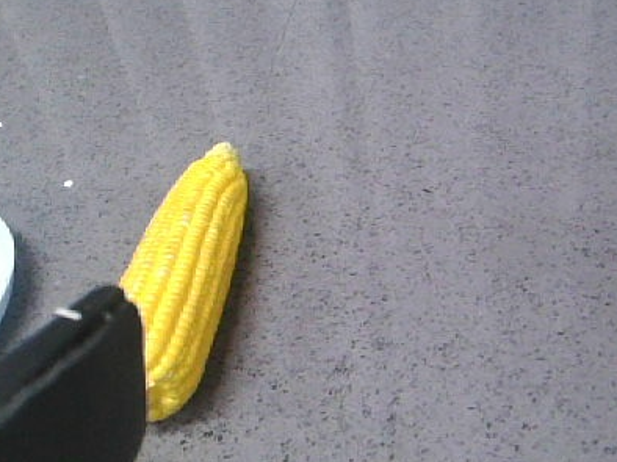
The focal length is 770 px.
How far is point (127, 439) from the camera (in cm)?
10.8
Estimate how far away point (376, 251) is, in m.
0.42
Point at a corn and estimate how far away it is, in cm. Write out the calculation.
Location: (176, 279)
Edge pixels: (130, 264), (226, 293)
Apparent size = √((226 − 130)² + (293 − 264)²) = 100 px
True size ≈ 4.7 cm
Depth = focal length × true size / apparent size = 770 × 4.7 / 100 = 36.2 cm
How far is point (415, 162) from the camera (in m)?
0.49
